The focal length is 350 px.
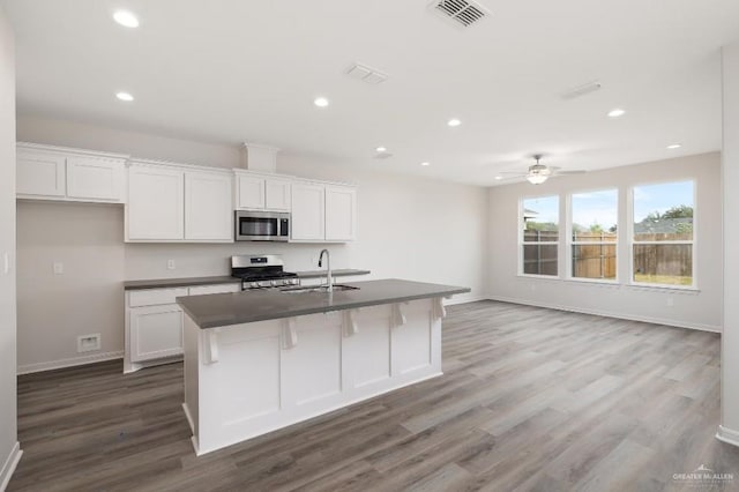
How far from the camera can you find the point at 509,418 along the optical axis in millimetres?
2768

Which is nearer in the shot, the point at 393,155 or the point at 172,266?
the point at 172,266

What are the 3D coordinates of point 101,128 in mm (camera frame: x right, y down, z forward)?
(-3151, -1376, 4105)

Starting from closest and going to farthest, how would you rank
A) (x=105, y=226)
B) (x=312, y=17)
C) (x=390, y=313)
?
(x=312, y=17)
(x=390, y=313)
(x=105, y=226)

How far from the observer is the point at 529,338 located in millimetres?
5016

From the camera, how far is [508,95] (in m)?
3.25

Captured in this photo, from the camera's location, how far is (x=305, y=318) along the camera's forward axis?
8.99 feet

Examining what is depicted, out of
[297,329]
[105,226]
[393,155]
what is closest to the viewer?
[297,329]

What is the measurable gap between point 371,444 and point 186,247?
3.53 meters

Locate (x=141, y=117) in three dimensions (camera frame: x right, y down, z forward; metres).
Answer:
(-2.46, -1.39, 3.77)

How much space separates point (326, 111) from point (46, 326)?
3.86 metres

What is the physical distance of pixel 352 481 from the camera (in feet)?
6.68

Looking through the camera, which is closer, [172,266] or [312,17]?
[312,17]

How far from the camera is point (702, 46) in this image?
2449 millimetres

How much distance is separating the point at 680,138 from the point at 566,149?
4.25 ft

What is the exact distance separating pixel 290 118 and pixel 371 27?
1806 mm

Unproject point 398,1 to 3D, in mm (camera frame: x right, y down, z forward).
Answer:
(170, -1407, 2016)

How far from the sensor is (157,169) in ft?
13.5

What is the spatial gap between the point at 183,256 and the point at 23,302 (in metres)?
1.58

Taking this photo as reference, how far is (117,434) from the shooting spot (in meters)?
2.53

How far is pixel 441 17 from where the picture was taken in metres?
2.14

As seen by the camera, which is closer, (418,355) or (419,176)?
(418,355)

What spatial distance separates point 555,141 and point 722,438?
11.6 ft
